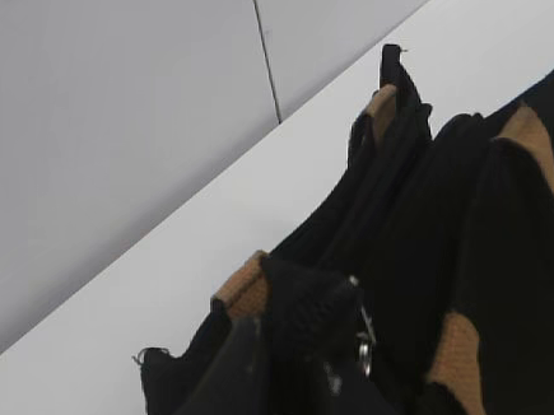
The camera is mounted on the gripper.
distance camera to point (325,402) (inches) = 3.4
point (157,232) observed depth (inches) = 19.9
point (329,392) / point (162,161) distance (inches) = 18.3
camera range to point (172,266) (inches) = 18.6
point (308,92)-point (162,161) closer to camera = point (162,161)
